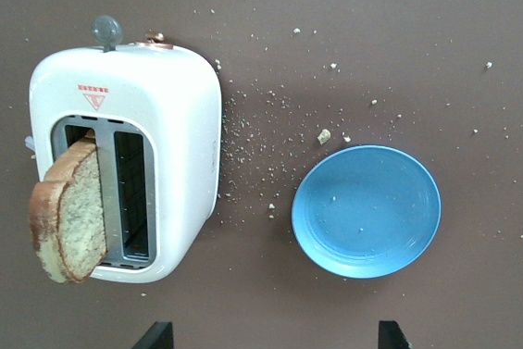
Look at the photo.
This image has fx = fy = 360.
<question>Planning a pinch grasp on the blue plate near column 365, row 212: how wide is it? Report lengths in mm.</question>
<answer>Roughly 196 millimetres</answer>
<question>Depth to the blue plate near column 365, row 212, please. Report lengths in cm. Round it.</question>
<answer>Roughly 50 centimetres</answer>
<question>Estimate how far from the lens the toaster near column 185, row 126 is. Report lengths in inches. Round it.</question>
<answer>Roughly 13 inches</answer>
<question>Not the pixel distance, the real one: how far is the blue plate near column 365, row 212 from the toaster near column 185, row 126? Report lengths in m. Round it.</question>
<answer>Roughly 0.28 metres</answer>
